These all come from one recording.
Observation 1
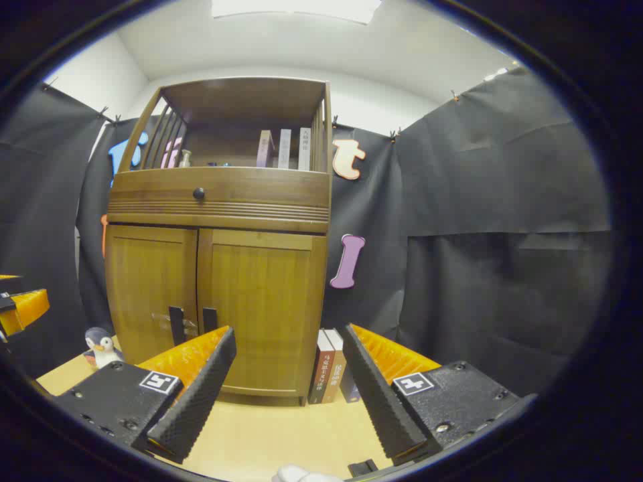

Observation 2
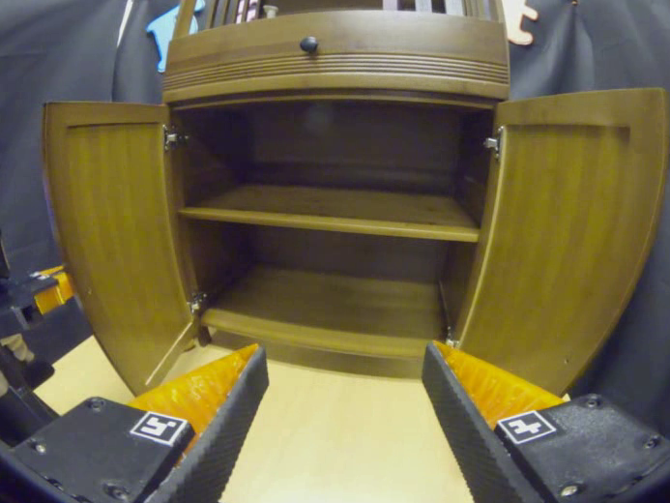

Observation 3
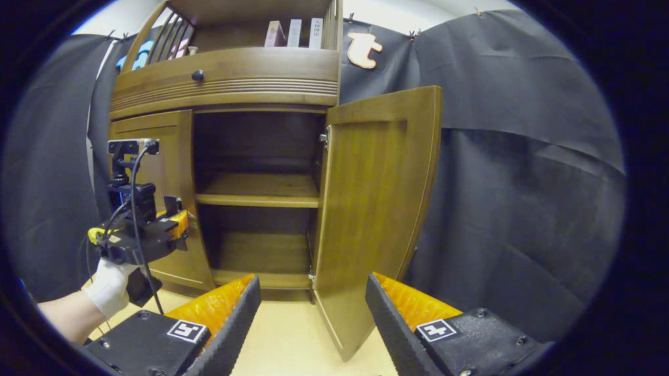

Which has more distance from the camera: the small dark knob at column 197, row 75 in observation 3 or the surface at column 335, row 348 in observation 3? surface at column 335, row 348 in observation 3
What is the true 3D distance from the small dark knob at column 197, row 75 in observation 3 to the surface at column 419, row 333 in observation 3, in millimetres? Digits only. 504
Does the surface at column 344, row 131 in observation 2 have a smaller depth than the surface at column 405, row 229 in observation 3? No
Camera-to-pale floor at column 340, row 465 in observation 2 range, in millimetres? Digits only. 399
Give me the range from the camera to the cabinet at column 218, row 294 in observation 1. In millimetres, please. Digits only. 410
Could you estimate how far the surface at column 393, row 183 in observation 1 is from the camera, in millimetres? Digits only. 1157
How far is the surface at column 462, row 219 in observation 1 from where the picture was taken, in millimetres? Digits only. 735
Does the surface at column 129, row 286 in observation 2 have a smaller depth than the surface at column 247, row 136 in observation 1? Yes
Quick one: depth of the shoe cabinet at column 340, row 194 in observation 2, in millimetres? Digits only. 670
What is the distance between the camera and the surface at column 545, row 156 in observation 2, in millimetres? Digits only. 247
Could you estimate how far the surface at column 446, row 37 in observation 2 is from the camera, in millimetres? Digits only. 312
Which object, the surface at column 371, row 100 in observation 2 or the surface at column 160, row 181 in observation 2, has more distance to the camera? surface at column 160, row 181 in observation 2
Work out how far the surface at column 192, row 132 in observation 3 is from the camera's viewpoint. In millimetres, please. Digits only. 341
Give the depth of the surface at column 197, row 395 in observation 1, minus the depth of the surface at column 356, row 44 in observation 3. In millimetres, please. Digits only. -796
